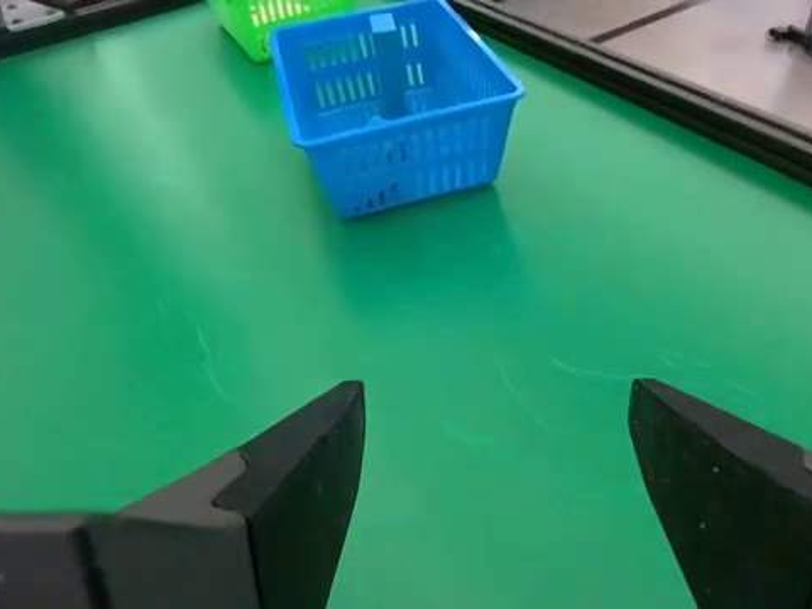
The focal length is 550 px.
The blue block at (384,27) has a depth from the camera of 31.1cm.
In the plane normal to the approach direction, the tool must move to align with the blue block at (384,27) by 4.3cm to the left and 9.6cm up.
